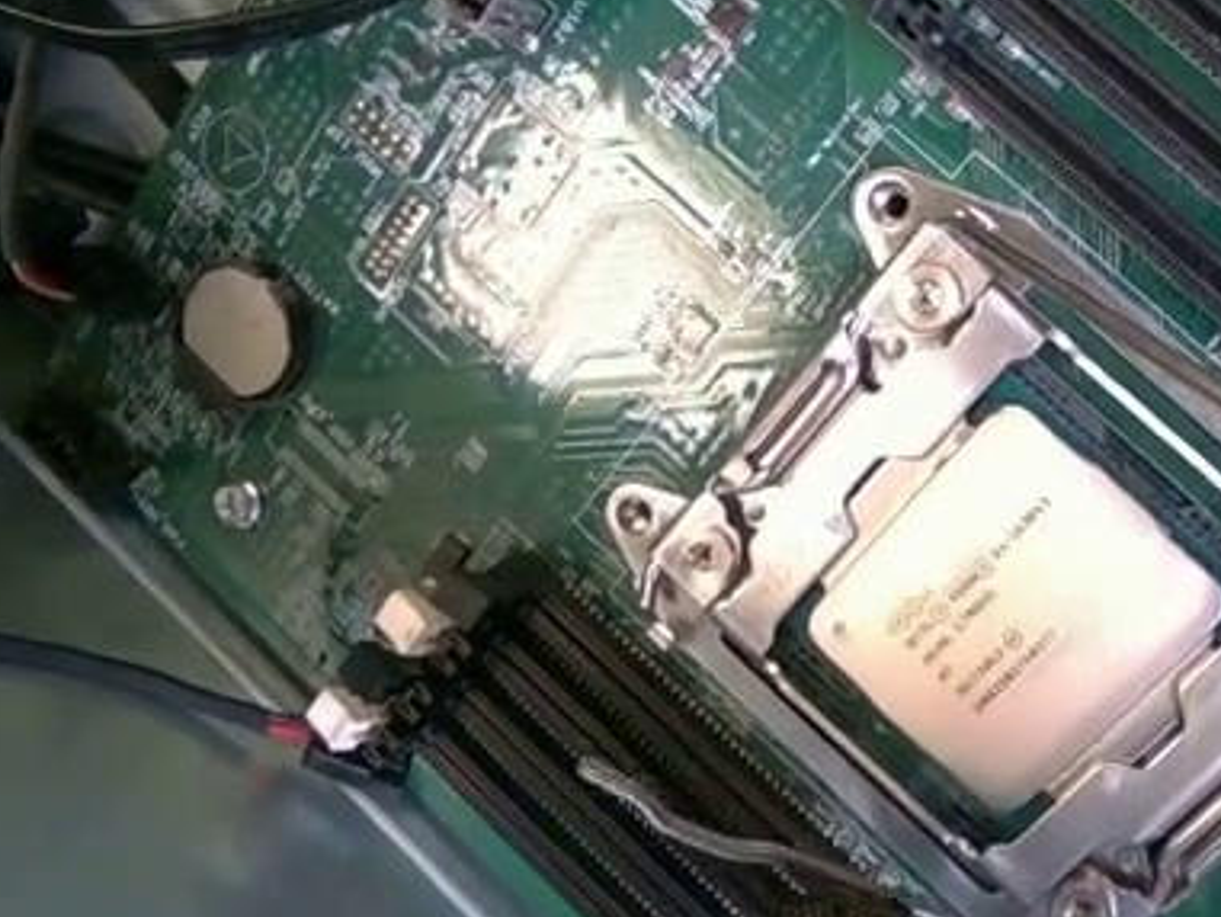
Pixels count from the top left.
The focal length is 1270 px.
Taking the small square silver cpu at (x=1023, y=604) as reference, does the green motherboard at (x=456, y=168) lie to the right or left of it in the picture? left
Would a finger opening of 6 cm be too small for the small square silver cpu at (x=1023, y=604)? no
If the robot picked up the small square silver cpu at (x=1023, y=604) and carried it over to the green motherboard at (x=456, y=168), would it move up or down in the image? up
